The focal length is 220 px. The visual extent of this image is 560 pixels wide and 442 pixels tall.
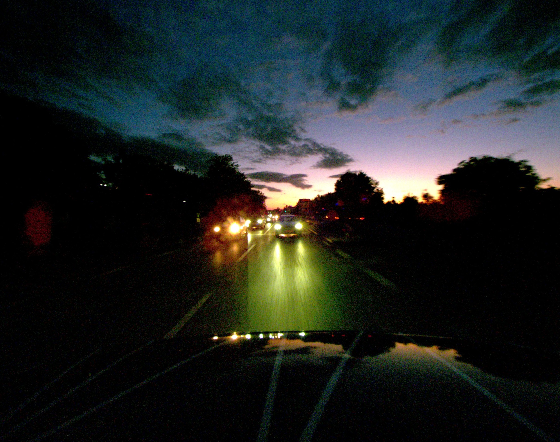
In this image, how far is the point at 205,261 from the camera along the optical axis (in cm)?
828

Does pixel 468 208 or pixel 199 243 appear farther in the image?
pixel 468 208

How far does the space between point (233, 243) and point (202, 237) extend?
618 cm

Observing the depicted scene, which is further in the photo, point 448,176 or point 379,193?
point 379,193

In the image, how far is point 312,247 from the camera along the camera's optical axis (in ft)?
34.2

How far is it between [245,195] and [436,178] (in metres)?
43.2

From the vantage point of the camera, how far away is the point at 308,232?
18.6 metres

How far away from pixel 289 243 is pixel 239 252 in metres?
3.28

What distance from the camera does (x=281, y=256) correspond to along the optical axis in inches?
332

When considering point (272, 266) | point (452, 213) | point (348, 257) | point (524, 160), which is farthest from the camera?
point (524, 160)

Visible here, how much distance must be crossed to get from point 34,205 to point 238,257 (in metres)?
24.3

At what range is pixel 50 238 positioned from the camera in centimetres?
1791

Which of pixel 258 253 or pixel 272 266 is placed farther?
pixel 258 253

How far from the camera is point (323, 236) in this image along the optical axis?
14.6 metres

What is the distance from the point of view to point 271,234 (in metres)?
18.3

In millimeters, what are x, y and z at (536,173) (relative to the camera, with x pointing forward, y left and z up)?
(31959, -37804, 6939)

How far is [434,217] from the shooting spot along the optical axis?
27721 mm

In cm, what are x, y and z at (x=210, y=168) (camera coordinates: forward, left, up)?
(5355, 1660, 1241)

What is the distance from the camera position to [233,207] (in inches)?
2258

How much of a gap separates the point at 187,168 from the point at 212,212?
156 feet

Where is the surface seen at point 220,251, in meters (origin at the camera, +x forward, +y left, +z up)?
(10.62, 2.81, -1.42)

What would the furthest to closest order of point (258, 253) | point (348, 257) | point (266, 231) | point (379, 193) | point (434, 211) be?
point (379, 193) → point (434, 211) → point (266, 231) → point (258, 253) → point (348, 257)

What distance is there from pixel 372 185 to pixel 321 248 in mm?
48378
